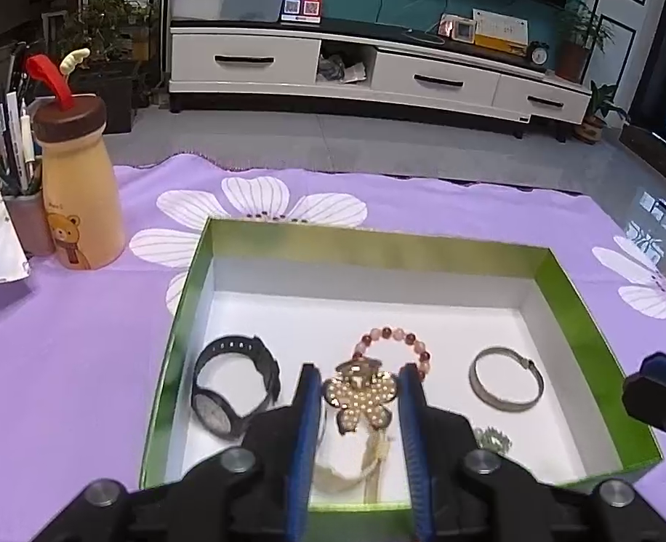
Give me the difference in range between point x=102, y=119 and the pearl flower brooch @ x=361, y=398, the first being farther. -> approx. 18.3 cm
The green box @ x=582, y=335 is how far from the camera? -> approx. 28.5 cm
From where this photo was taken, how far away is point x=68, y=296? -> approx. 32.2 cm
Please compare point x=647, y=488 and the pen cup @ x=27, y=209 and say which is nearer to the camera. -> point x=647, y=488
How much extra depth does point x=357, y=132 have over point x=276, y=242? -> approx. 144.9 cm
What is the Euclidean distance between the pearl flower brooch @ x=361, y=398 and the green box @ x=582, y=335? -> approx. 24.0 cm
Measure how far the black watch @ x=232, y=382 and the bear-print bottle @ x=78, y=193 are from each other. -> approx. 19.3 cm
